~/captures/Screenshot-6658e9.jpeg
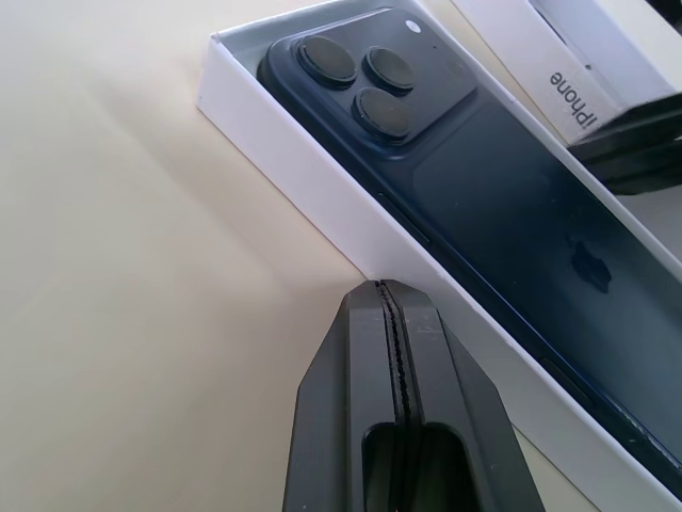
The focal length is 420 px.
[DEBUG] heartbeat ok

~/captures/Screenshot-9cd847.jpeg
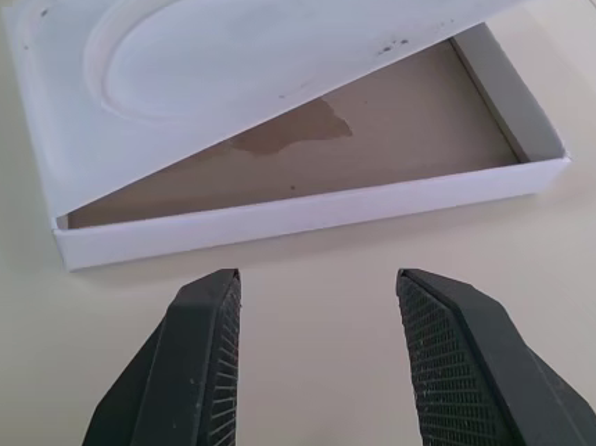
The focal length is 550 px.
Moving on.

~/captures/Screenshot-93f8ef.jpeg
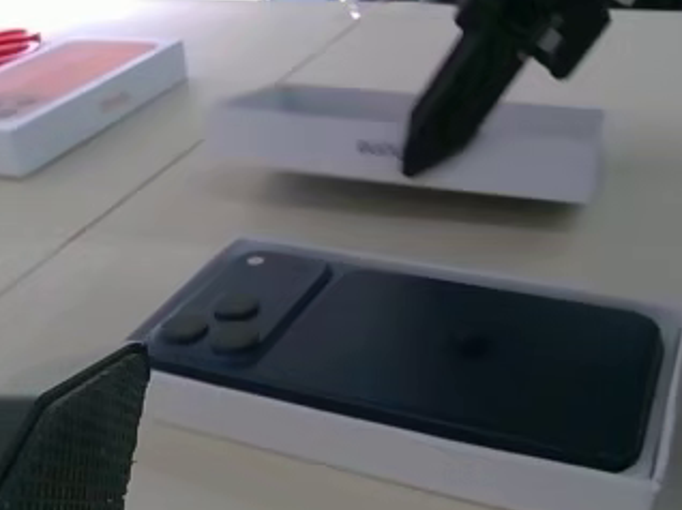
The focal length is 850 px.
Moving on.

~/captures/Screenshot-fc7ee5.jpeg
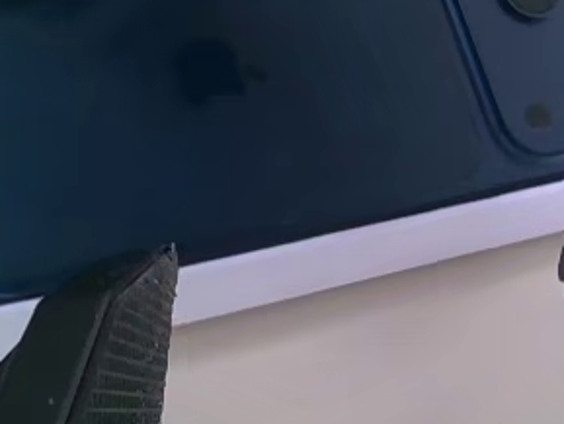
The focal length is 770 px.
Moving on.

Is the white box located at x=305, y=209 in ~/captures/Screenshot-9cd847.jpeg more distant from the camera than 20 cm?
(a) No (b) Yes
(a) No
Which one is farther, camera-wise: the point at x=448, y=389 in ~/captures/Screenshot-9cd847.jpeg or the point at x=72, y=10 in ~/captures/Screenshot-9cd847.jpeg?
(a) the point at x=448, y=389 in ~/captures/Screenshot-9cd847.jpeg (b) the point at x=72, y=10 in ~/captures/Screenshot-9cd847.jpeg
(b) the point at x=72, y=10 in ~/captures/Screenshot-9cd847.jpeg
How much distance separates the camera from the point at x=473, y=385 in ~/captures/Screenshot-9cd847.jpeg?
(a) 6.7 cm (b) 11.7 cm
(a) 6.7 cm
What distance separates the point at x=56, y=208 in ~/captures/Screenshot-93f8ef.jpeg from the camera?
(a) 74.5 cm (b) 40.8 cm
(b) 40.8 cm
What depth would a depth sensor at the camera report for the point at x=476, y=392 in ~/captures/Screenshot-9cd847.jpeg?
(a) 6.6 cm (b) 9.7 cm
(a) 6.6 cm
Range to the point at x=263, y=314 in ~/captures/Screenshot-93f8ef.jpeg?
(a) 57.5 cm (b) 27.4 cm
(b) 27.4 cm
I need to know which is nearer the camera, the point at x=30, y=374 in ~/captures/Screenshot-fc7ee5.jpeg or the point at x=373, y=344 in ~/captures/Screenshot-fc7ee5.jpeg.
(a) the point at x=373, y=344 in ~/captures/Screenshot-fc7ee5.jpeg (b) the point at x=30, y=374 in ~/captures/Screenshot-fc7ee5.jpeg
(b) the point at x=30, y=374 in ~/captures/Screenshot-fc7ee5.jpeg
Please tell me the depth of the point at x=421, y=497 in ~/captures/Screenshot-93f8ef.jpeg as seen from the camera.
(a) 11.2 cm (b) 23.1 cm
(b) 23.1 cm
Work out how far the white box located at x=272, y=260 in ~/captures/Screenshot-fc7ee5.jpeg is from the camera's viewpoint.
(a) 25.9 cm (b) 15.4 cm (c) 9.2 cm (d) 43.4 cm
(b) 15.4 cm
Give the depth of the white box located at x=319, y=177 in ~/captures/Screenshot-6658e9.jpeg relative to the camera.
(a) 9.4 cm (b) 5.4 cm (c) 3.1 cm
(a) 9.4 cm
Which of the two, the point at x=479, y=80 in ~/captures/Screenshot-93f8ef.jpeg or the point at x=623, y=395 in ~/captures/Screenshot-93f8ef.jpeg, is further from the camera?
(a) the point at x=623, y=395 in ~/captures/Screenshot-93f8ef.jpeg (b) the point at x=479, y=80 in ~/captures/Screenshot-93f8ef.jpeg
(b) the point at x=479, y=80 in ~/captures/Screenshot-93f8ef.jpeg
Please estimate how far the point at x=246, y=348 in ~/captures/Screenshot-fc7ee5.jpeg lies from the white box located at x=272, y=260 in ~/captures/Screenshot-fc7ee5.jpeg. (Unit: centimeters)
2.1 cm
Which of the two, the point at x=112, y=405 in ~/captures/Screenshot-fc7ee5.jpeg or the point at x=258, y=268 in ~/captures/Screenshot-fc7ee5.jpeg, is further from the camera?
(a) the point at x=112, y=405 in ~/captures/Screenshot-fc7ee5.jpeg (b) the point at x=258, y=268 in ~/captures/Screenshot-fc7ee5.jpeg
(b) the point at x=258, y=268 in ~/captures/Screenshot-fc7ee5.jpeg
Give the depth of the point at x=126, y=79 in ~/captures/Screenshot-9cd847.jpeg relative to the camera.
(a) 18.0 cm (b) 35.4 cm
(a) 18.0 cm
